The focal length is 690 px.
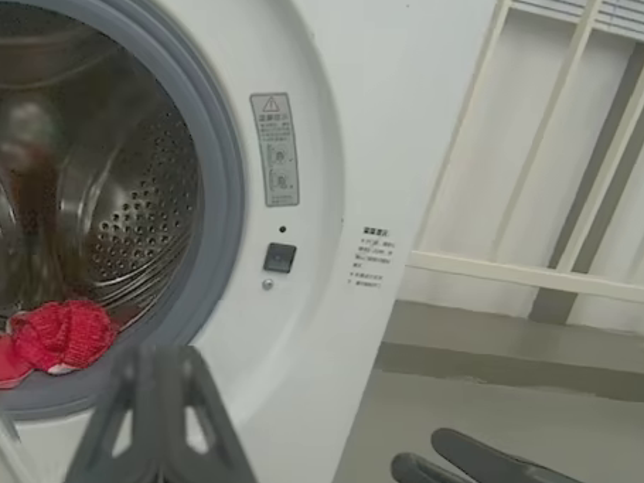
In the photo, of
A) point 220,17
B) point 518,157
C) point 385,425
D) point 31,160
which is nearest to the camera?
point 220,17

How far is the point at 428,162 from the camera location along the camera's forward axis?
1.698 ft

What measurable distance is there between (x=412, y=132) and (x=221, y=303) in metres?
0.182

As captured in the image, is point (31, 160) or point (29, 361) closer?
point (29, 361)

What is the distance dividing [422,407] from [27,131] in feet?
3.269

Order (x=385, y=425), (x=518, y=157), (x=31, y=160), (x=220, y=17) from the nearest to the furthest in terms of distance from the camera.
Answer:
1. (x=220, y=17)
2. (x=31, y=160)
3. (x=385, y=425)
4. (x=518, y=157)

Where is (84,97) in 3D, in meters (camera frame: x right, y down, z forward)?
(-0.269, -0.167, 0.767)

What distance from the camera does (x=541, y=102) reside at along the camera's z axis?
1.768 metres

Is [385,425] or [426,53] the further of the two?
[385,425]

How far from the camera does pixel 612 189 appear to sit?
5.996 feet

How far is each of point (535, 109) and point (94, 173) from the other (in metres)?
1.245

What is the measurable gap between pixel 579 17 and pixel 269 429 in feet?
4.514

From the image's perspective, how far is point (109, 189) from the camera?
0.804m

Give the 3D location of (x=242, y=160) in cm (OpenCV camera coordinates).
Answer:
(-5.6, -5.6, 49.2)

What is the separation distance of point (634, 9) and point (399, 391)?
94.5cm

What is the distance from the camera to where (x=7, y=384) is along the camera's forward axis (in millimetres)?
492

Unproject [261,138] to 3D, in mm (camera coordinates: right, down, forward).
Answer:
(-43, -70, 489)

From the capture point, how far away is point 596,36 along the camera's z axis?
175.8 cm

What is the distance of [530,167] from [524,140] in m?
0.099

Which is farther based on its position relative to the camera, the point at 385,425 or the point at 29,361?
the point at 385,425

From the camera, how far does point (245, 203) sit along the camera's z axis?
1.647ft

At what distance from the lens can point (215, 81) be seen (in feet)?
1.536

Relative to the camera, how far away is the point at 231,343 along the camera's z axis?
1.752ft
